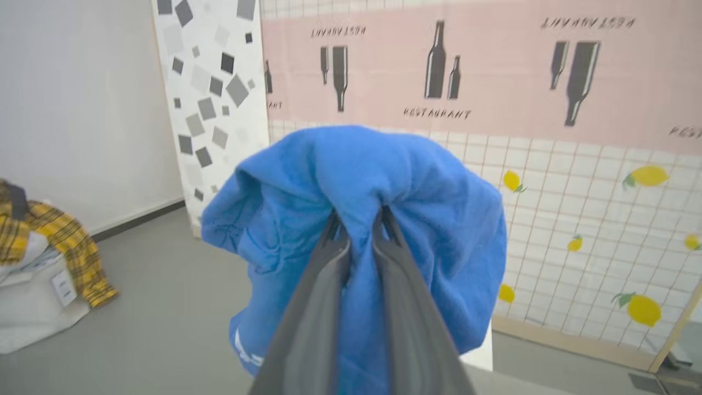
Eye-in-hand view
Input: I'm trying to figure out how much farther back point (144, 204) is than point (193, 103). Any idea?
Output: 446mm
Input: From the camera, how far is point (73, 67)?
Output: 1084mm
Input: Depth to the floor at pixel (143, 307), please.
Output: 938mm
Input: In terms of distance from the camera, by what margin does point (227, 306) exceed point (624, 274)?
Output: 310mm
